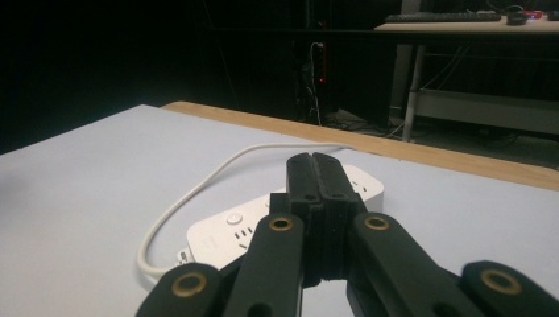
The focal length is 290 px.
**Question:** Which of the point at (237, 91) and the power strip at (223, 234) is at the front, depth-wise?
**Answer:** power strip at (223, 234)

**Question:** In three-dimensional space, how far apart are the power strip at (223, 234) and the point at (450, 97) in cm? Just the number.
**Answer:** 164.3

**Question:** Give the depth of the point at (56, 182) relative to the camera. Answer in cm. Just the number.
**Answer:** 40.4

**Question:** Please identify which of the point at (467, 132) and the point at (278, 204) is nearest the camera.
**Answer:** point at (278, 204)

**Question:** Identify whichever of the point at (145, 46) and the point at (450, 97) lies farther from the camera.
**Answer:** point at (450, 97)

